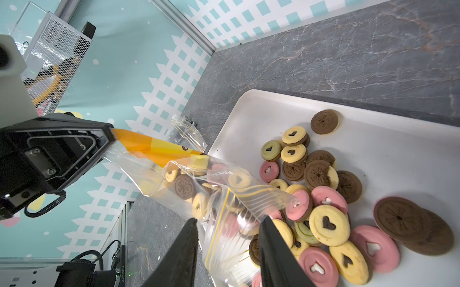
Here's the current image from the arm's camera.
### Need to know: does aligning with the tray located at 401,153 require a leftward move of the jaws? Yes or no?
no

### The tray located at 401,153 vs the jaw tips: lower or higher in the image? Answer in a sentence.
The tray located at 401,153 is higher in the image.

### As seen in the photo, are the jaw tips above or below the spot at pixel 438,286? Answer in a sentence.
In the photo, the jaw tips are above the spot at pixel 438,286.

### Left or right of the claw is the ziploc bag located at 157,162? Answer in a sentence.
The side of the gripper that the ziploc bag located at 157,162 is on is the left.

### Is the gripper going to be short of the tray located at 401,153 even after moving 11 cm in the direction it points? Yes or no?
no

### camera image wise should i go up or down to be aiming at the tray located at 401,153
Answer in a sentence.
For the jaws to point directly at the tray located at 401,153, the camera frame direction is up.

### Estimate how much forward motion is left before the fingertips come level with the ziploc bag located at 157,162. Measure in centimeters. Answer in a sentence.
Measured along the approach axis, the fingertips are short of the ziploc bag located at 157,162 by 7 cm.

